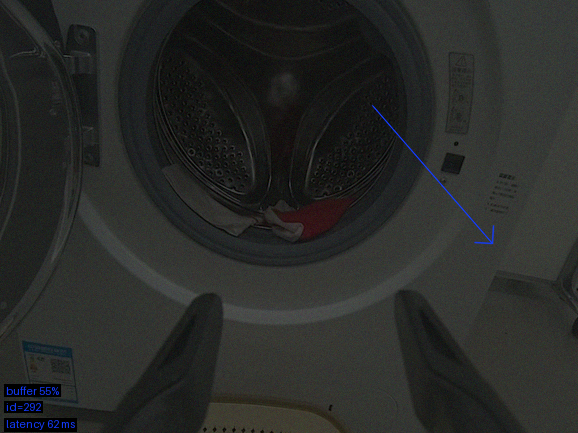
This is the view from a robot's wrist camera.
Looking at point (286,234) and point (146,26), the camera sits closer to point (146,26).
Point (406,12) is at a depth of 37.8 centimeters.
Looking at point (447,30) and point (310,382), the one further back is point (310,382).
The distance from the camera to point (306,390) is 53.1 centimeters.
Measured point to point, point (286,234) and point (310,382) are 18.7 centimeters apart.
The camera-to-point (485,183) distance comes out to 43.0 centimeters.
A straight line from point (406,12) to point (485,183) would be 17.4 centimeters long.
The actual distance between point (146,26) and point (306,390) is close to 42.4 centimeters.
